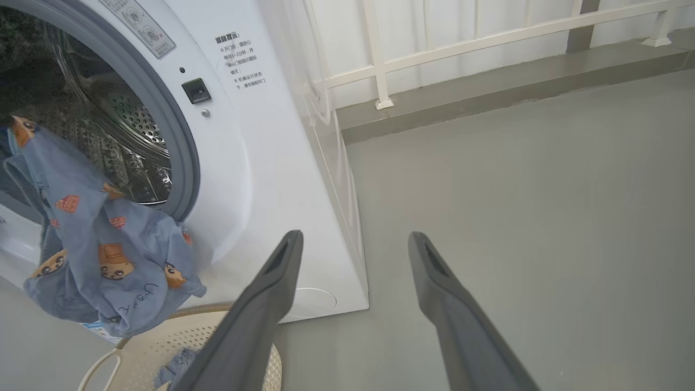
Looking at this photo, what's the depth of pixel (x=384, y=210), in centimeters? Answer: Around 72.0 cm.
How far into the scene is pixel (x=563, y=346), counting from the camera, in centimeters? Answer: Around 39.0 cm.
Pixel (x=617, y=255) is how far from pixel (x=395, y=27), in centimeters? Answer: Around 91.4 cm.
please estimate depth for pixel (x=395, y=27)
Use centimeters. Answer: Around 93.7 cm.
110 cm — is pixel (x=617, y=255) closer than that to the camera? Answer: Yep.
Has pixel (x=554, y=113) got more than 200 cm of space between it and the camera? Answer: Nope.
